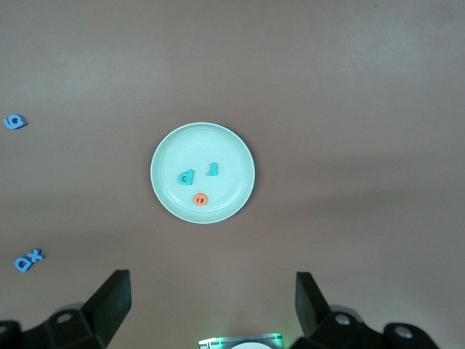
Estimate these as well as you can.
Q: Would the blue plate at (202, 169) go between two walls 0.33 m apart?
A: yes
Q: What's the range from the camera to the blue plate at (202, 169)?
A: 21.9 in
